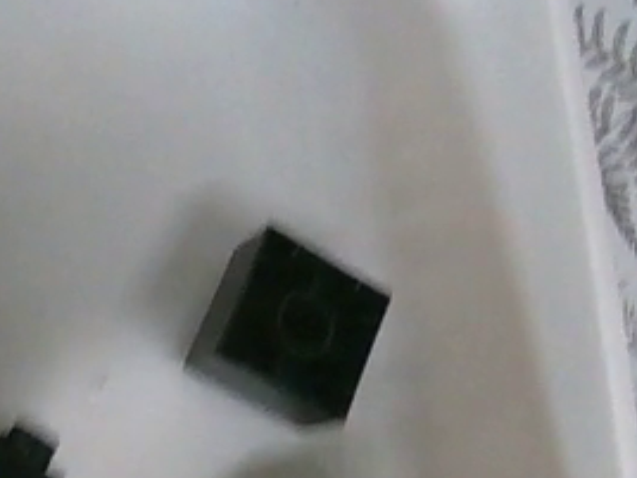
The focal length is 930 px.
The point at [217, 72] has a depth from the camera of 23 cm.
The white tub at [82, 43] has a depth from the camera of 21 cm.
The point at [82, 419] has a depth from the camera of 19 cm.
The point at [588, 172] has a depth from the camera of 19 cm.
